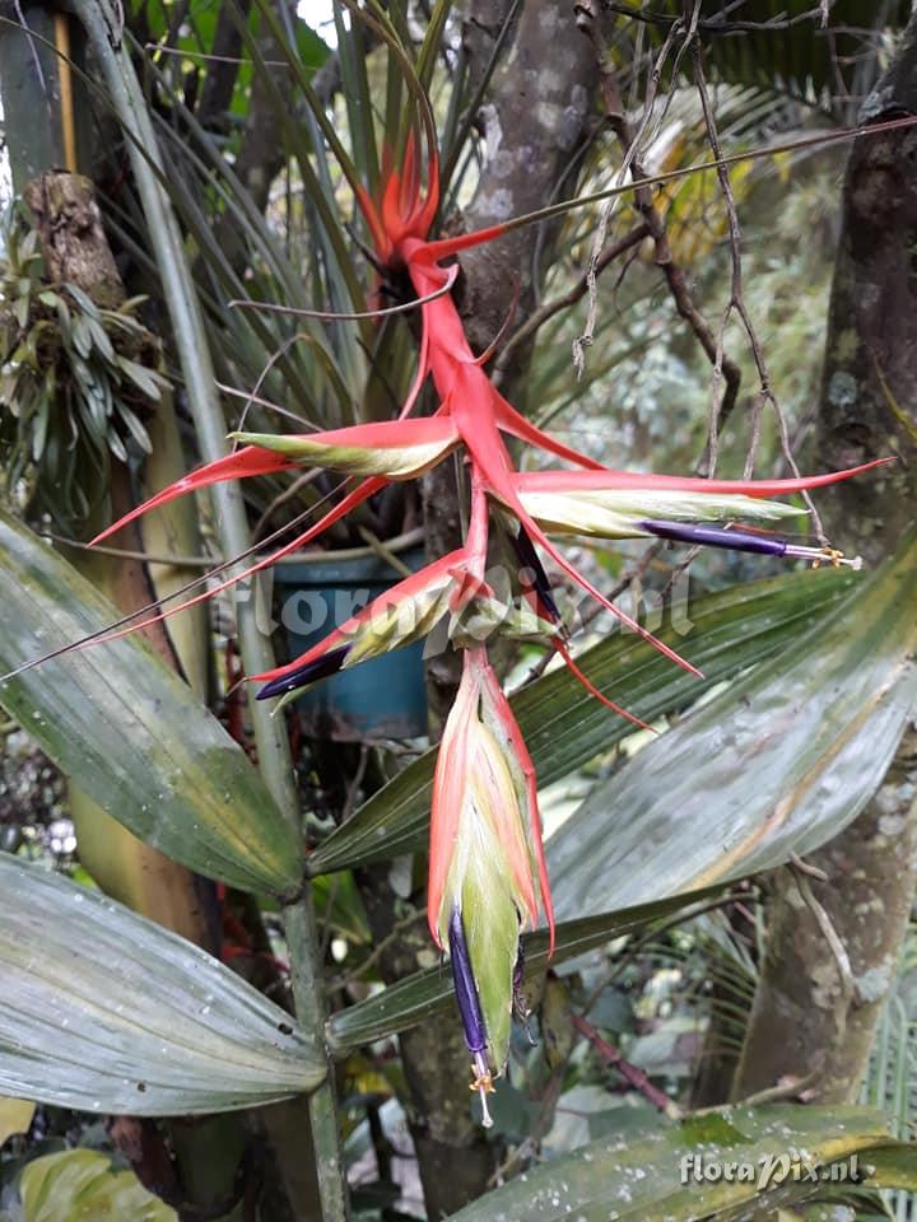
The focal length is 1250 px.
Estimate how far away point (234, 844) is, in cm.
47.3
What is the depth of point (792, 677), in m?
0.48
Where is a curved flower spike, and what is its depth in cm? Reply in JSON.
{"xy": [485, 848], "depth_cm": 35.2}
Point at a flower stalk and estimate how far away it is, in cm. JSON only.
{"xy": [459, 593], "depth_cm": 36.7}
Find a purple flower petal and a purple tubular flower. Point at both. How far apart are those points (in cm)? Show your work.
Purple flower petal: pixel (717, 537), depth ≈ 37.4 cm
Purple tubular flower: pixel (471, 1013), depth ≈ 34.1 cm
Gap across the image ≈ 15.1 cm
Depth gap = 37.4 - 34.1 = 3.3 cm
Total distance = √(gap across the image² + depth gap²) = √(15.1² + 3.3²) = 15.5 cm
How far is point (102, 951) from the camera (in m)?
0.45
